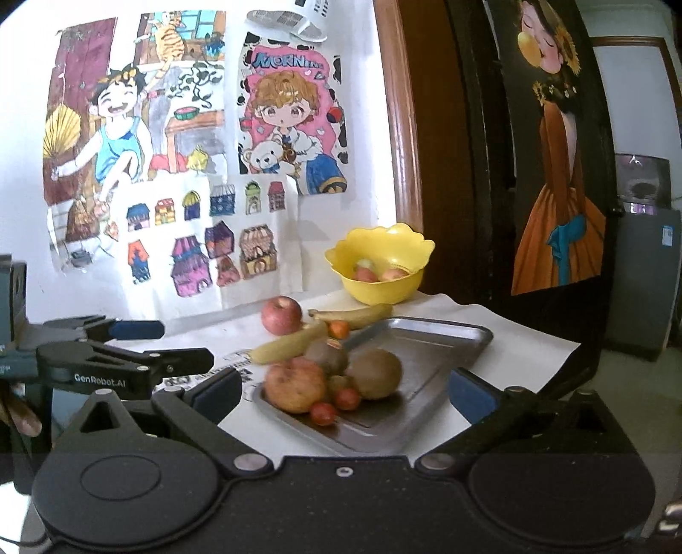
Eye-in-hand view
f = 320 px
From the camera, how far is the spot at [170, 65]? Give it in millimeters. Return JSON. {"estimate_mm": 427}
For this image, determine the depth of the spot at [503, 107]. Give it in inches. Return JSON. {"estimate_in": 28.0}
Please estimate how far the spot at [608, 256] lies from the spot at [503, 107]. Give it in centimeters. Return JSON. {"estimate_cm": 83.1}
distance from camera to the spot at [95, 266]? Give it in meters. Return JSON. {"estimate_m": 0.446}
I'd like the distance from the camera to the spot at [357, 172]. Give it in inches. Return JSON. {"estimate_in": 28.6}
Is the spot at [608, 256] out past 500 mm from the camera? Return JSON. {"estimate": true}
